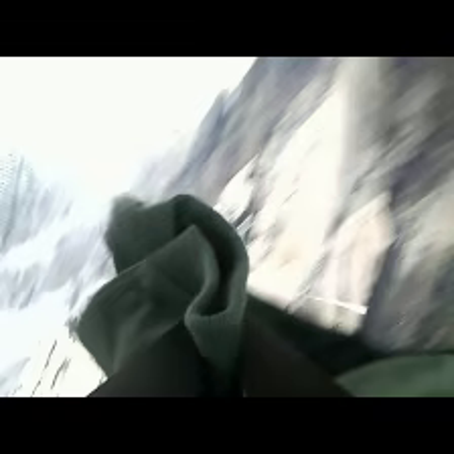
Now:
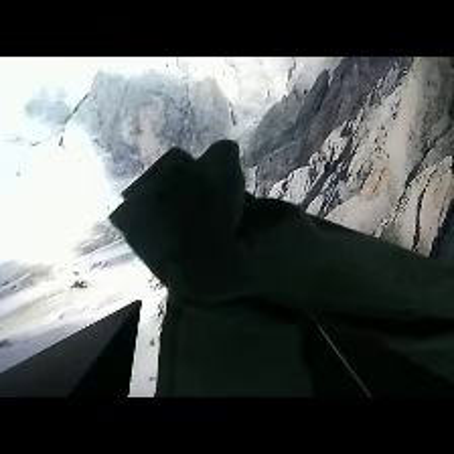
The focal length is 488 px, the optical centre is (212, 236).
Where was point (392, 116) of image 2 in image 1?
[303, 159]
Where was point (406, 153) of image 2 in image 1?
[325, 201]
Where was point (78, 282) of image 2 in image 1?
out of view
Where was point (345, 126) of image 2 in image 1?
[247, 176]
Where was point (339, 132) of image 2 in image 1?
[240, 185]
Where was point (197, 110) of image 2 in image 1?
[36, 174]
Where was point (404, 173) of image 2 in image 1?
[325, 225]
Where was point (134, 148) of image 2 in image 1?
out of view
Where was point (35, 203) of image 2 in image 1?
out of view
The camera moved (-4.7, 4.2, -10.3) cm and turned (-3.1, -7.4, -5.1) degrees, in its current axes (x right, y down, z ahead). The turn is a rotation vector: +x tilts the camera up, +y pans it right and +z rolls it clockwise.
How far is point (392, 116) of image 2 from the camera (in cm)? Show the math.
Same point in image 1: (303, 159)
Lens distortion: small
Corrected for the turn = (303, 159) rotated by (3.1, 7.4, 5.1) degrees = (380, 140)
Parallax in y = 140 - 116 = 24 px
Pixels from centre = 140 - 236 = -96 px
Depth = (focal length * move down - pixels from centre * move ahead) / parallax = (488 * 4.2 - (-96) * (-10.3)) / 24 = (2049.6 - 988.8) / 24 = 1060.8 / 24 = 44.2 cm
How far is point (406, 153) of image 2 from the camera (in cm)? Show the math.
Same point in image 1: (325, 201)
Lens distortion: small
Corrected for the turn = (325, 201) rotated by (3.1, 7.4, 5.1) degrees = (399, 186)
Parallax in y = 186 - 153 = 33 px
Pixels from centre = 186 - 236 = -50 px
Depth = (focal length * move down - pixels from centre * move ahead) / parallax = (488 * 4.2 - (-50) * (-10.3)) / 33 = (2049.6 - 515) / 33 = 1534.6 / 33 = 46.5 cm
